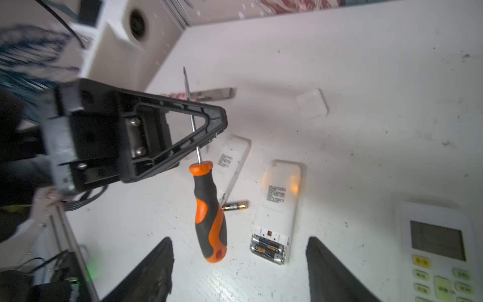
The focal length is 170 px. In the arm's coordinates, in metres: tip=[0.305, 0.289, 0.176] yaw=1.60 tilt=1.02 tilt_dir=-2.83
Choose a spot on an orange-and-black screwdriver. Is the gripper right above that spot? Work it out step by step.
Orange-and-black screwdriver: pixel (210, 214)
Spot straight below the gripper: (288, 245)
Gap right in the picture ≈ -0.035 m
Gap up in the picture ≈ 0.021 m
Picture right, in the arm's axes = (cos(yaw), sin(yaw)) = (cos(1.60), sin(1.60)) = (-0.029, 1.000)
Picture up, in the arm's axes = (-sin(yaw), cos(yaw)) = (-1.000, -0.029)
Move = gap right × picture right + gap up × picture up = -0.035 × (-0.029, 1.000) + 0.021 × (-1.000, -0.029) = (-0.020, -0.036) m
Target = tip + move = (0.305, 0.289) + (-0.020, -0.036) = (0.285, 0.253) m
Distance to move = √((-0.020)² + (-0.036)²) = 0.041 m
Lined up (within 0.02 m)? 0.041 ≥ 0.02, so no
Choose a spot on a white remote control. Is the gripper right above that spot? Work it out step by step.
White remote control: pixel (278, 206)
Spot straight below the gripper: (288, 245)
Gap right in the picture ≈ -0.007 m
Gap up in the picture ≈ 0.045 m
Picture right, in the arm's axes = (cos(yaw), sin(yaw)) = (cos(1.60), sin(1.60)) = (-0.029, 1.000)
Picture up, in the arm's axes = (-sin(yaw), cos(yaw)) = (-1.000, -0.029)
Move = gap right × picture right + gap up × picture up = -0.007 × (-0.029, 1.000) + 0.045 × (-1.000, -0.029) = (-0.045, -0.008) m
Target = tip + move = (0.305, 0.289) + (-0.045, -0.008) = (0.260, 0.281) m
Distance to move = √((-0.045)² + (-0.008)²) = 0.046 m
Lined up (within 0.02 m)? 0.046 ≥ 0.02, so no
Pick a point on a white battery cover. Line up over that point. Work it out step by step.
White battery cover: pixel (312, 104)
Spot straight below the gripper: (288, 245)
Gap right in the picture ≈ 0.068 m
Gap up in the picture ≈ 0.198 m
Picture right, in the arm's axes = (cos(yaw), sin(yaw)) = (cos(1.60), sin(1.60)) = (-0.029, 1.000)
Picture up, in the arm's axes = (-sin(yaw), cos(yaw)) = (-1.000, -0.029)
Move = gap right × picture right + gap up × picture up = 0.068 × (-0.029, 1.000) + 0.198 × (-1.000, -0.029) = (-0.200, 0.062) m
Target = tip + move = (0.305, 0.289) + (-0.200, 0.062) = (0.105, 0.351) m
Distance to move = √((-0.200)² + 0.062²) = 0.209 m
Lined up before the move (within 0.02 m)? 0.209 ≥ 0.02, so no
